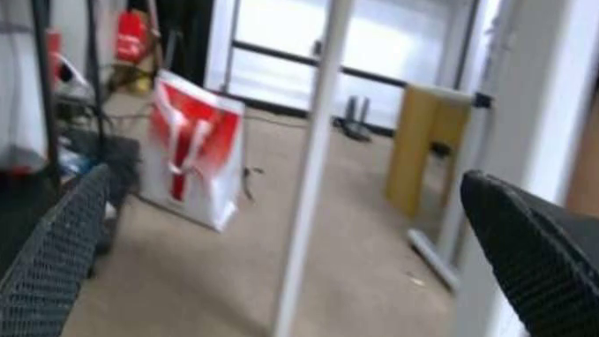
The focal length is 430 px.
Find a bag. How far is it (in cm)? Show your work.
Pixel: (193, 144)
Endpoints: (146, 142), (242, 160)
Size in the image = sqrt((242 - 146)^2 + (160 - 142)^2) = 98 px
Actual size: about 31.0 cm
Depth = focal length * actual size / size in the image = 430 * 31.0 / 98 = 136.0 cm
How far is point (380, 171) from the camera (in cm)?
236.7
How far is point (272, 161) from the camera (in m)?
2.091
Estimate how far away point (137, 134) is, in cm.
194.1
